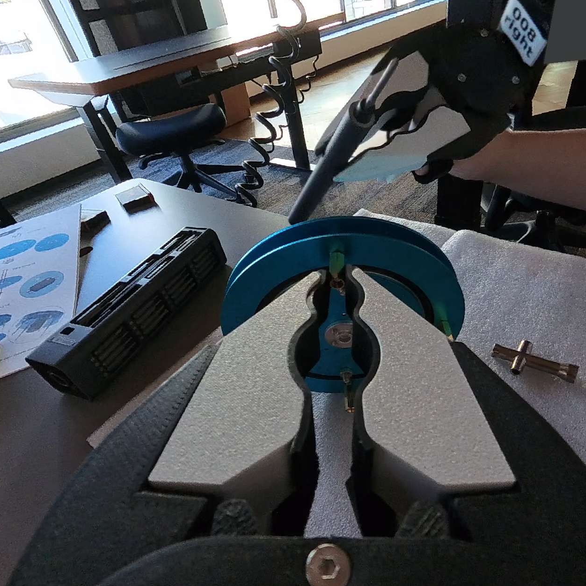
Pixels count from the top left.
the point at (47, 330) observed depth (metres):
0.361
the point at (238, 303) depth (metres):
0.176
more distant: the point at (121, 311) or the point at (347, 54):
point at (347, 54)
camera-to-point at (8, 255) distance (metres):
0.475
